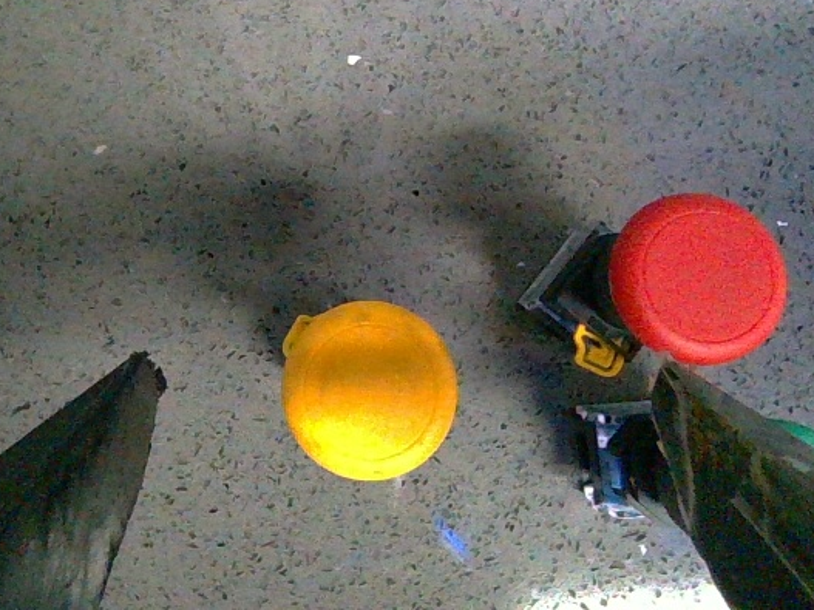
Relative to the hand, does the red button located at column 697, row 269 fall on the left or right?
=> right
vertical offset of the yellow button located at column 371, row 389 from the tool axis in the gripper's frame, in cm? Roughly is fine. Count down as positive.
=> 2
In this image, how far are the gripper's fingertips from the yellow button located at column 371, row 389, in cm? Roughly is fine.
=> 3
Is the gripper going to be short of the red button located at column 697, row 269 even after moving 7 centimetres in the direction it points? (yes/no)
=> no
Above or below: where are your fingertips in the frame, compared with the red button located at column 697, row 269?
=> below
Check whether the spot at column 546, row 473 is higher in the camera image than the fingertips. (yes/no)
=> no
